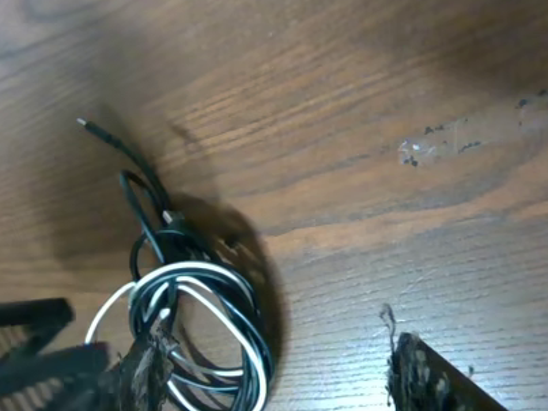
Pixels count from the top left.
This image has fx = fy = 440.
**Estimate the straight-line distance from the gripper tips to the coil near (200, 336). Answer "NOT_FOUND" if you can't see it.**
The coil near (200, 336) is 0.200 meters away.

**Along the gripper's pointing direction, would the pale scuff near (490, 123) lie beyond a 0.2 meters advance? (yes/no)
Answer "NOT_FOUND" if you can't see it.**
No

